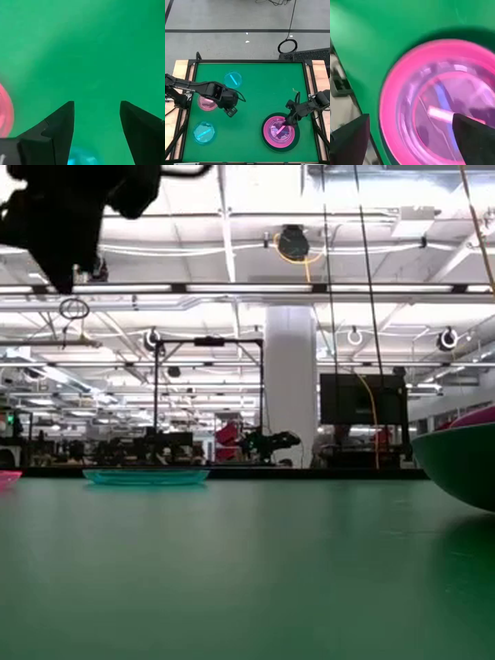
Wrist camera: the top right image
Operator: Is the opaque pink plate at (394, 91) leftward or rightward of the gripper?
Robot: left
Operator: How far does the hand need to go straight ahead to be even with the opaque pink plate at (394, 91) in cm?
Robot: ~15.4 centimeters
